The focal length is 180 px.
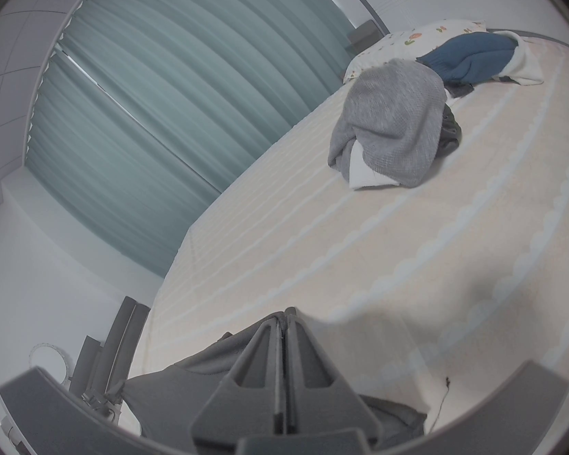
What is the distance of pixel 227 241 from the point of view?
0.55 meters

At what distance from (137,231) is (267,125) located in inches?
70.10

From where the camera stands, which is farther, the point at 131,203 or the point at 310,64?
the point at 131,203

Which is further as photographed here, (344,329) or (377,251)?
(377,251)

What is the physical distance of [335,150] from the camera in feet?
1.09

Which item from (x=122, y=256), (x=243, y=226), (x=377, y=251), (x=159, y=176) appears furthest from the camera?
(x=122, y=256)

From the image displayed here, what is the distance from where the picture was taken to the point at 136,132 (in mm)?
1076

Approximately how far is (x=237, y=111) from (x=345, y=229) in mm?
1306

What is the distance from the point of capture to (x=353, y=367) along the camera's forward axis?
0.436 ft

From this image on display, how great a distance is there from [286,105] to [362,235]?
1306 millimetres

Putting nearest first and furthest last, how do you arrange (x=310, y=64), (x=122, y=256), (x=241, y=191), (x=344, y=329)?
(x=344, y=329), (x=241, y=191), (x=310, y=64), (x=122, y=256)

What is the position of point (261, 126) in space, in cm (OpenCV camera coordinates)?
(-16.8, -75.9, 123.1)

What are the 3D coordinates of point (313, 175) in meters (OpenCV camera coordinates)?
(0.070, -0.125, 0.415)

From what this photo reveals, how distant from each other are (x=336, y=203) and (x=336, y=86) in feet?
4.47

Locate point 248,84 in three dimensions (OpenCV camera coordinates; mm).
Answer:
(-247, -1015, 1038)

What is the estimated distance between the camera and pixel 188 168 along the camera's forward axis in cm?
133.2

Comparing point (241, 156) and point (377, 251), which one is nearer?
point (377, 251)

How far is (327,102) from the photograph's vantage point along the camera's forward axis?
2.771 ft

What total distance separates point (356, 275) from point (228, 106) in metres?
1.40

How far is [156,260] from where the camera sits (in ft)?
6.38

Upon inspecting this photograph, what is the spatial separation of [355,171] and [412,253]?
0.493 ft

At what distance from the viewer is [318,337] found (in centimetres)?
17.7

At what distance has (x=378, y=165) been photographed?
206 mm
